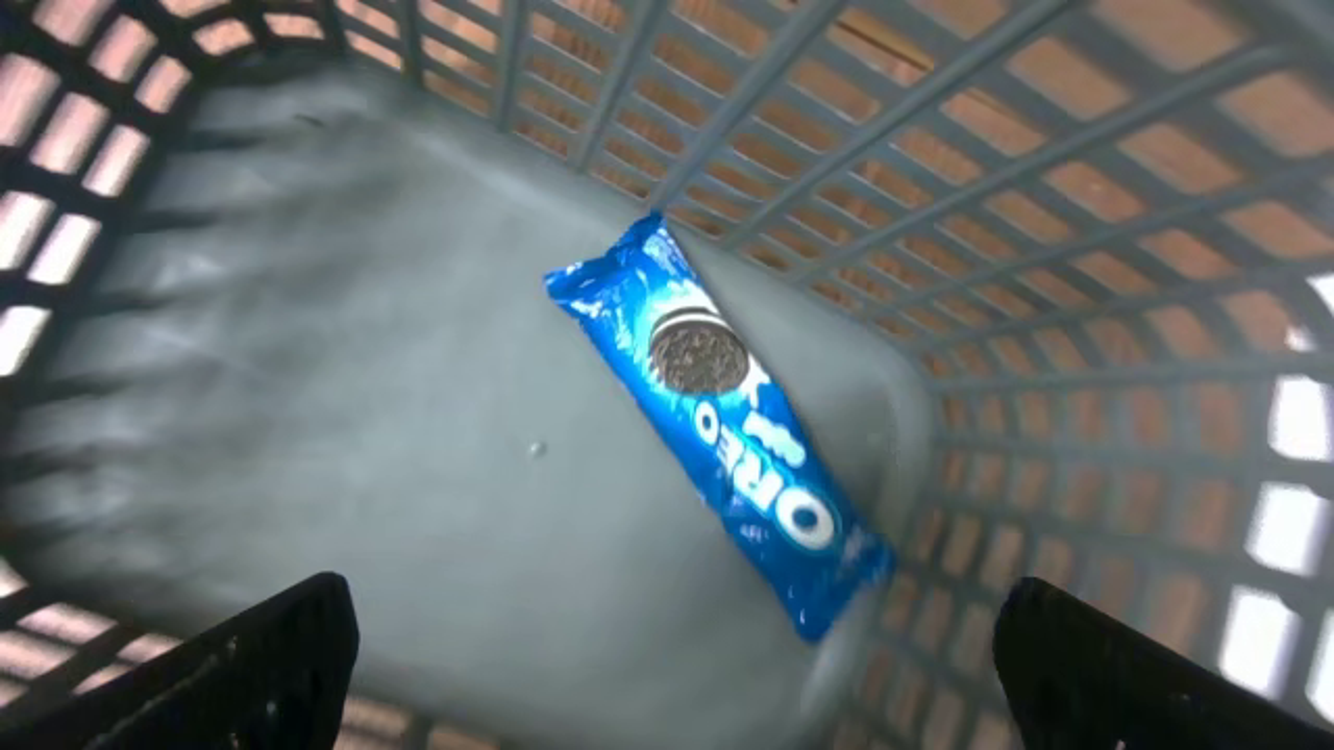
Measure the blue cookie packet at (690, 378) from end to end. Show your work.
Actual size ≈ 19.1 cm
Edges: (604, 255), (848, 601)
Apparent size = √((848 − 604)² + (601 − 255)²) = 423 px
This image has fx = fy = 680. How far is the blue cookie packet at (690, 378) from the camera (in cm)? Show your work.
Depth = focal length × actual size ÷ apparent size = 680 × 19.1 ÷ 423 = 30.7 cm
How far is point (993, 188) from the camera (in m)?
0.194
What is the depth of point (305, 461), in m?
0.271
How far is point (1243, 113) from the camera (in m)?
0.138
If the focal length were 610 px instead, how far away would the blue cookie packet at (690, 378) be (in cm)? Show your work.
Depth = focal length × actual size ÷ apparent size = 610 × 19.1 ÷ 423 = 27.5 cm
